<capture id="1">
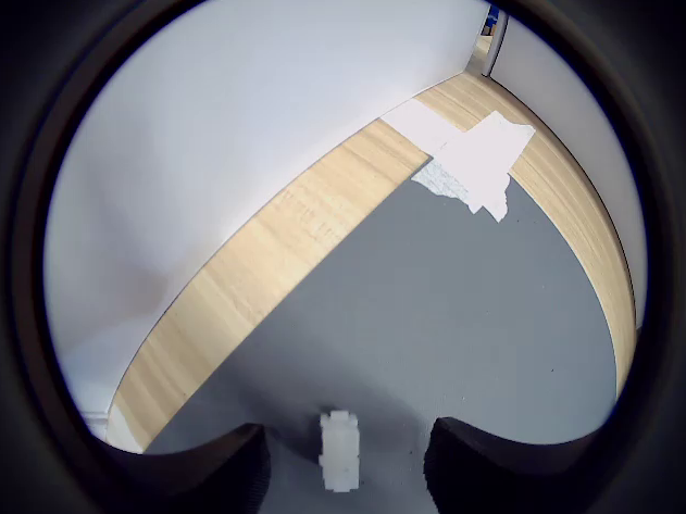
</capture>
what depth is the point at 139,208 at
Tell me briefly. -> I'd say 5.8 cm.
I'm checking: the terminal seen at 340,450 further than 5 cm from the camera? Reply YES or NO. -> YES
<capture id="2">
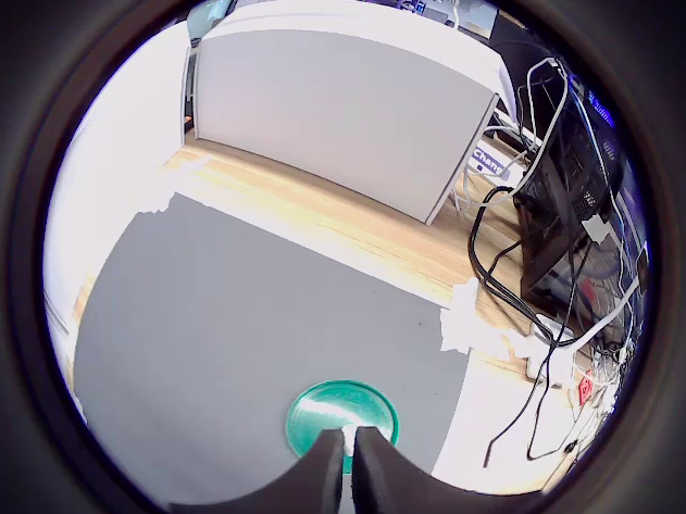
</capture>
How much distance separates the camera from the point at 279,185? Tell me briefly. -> The depth is 32.7 cm.
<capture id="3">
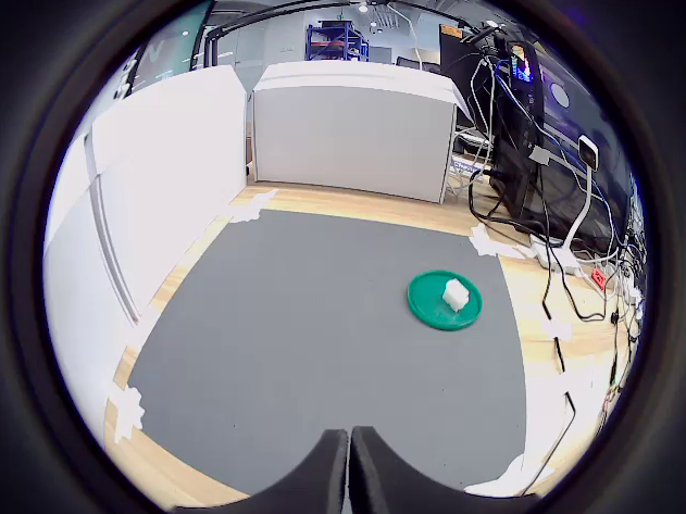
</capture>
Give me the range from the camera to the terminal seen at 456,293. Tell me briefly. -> 29.7 cm from the camera.
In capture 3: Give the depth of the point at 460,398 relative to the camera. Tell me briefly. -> Roughly 21.6 cm from the viewpoint.
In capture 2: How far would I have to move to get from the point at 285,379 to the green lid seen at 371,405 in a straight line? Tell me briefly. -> About 6.9 cm.
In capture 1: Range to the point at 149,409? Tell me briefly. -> 8.5 cm, roughly.
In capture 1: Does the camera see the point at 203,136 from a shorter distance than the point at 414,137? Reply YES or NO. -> YES
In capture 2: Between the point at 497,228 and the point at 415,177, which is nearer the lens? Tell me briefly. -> Closer: the point at 415,177
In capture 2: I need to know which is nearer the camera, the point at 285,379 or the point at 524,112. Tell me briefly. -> The point at 285,379.
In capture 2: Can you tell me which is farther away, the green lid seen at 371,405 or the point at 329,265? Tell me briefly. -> I think the point at 329,265.
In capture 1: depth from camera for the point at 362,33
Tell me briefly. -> Depth: 6.9 cm.
